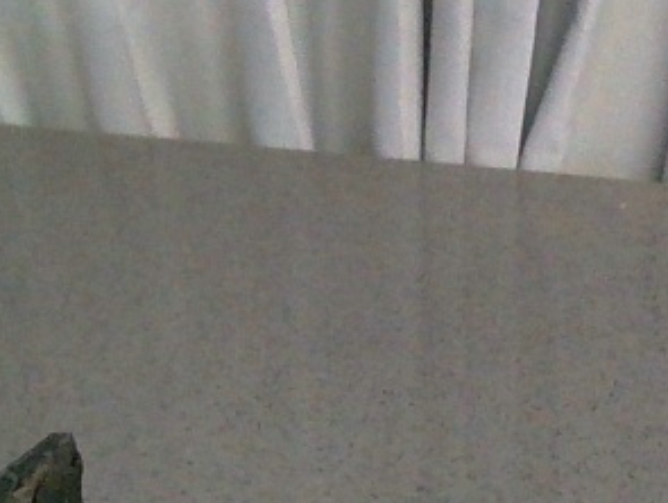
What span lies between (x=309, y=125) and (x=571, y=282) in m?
0.274

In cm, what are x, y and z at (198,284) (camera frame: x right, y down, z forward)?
(-8.4, 2.1, 56.8)

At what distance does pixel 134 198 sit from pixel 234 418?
0.271m

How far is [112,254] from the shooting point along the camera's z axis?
1.984ft

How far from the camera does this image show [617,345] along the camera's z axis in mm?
488

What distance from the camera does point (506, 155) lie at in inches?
26.21

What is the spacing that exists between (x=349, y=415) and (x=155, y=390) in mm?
106

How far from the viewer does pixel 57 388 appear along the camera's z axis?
1.597 feet

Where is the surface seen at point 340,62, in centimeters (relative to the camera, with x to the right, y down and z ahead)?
(0.6, -14.4, 68.9)

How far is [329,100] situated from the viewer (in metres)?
0.712

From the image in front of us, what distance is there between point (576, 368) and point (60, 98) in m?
0.530

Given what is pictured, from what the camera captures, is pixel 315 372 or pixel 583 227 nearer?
pixel 315 372

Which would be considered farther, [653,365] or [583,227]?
[583,227]

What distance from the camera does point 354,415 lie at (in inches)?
17.83

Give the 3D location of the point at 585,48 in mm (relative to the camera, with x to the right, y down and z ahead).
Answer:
(168, -136, 597)

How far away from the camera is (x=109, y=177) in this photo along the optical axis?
0.711 m

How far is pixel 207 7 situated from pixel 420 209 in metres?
0.233

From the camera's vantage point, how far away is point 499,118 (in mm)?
650

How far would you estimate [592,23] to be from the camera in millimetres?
581

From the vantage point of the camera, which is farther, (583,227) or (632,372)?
(583,227)

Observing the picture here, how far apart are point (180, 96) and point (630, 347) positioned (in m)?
0.440
